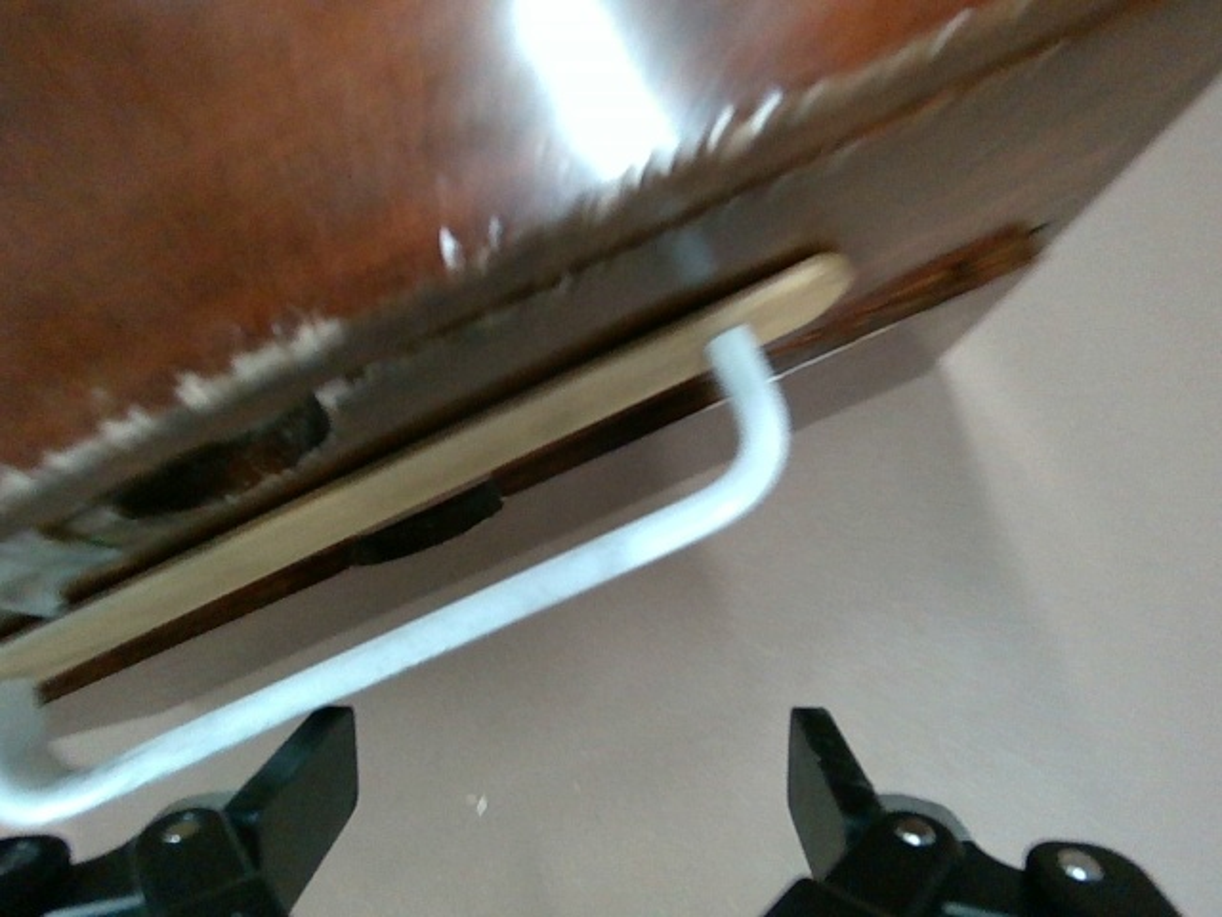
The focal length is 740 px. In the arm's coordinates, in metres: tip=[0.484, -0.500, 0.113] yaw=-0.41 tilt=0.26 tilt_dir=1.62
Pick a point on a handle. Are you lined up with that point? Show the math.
Handle: at (44, 791)
Where the gripper would land: (630, 672)
Gap right in the image ≈ -0.085 m
Gap up in the image ≈ 0.001 m
Image right, in the arm's axes = (cos(yaw), sin(yaw)) = (cos(-0.41), sin(-0.41)) = (0.917, -0.399)
Image up, in the arm's axes = (-sin(yaw), cos(yaw)) = (0.399, 0.917)
Move = gap right · image right + gap up · image up = -0.085 · (0.917, -0.399) + 0.001 · (0.399, 0.917) = (-0.078, 0.035) m
Goal = tip + move = (0.484, -0.500) + (-0.078, 0.035) = (0.406, -0.465) m
Length of the move = √((-0.078)² + 0.035²) = 0.085 m
Lined up (within 0.02 m)? 0.085 ≥ 0.02, so no
